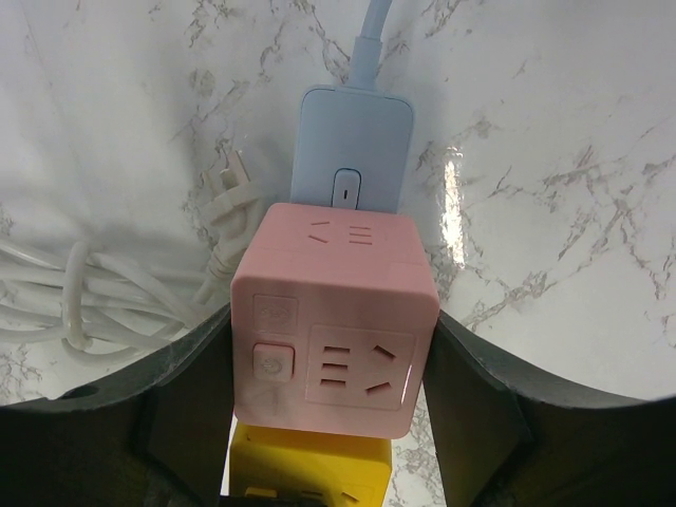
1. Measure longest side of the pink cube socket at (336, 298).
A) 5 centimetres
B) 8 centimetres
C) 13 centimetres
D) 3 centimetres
B) 8 centimetres
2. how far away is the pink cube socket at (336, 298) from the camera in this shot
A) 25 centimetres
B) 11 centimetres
B) 11 centimetres
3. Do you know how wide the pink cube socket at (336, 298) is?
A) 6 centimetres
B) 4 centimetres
A) 6 centimetres
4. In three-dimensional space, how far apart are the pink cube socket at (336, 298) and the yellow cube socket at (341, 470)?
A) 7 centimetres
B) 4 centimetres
A) 7 centimetres
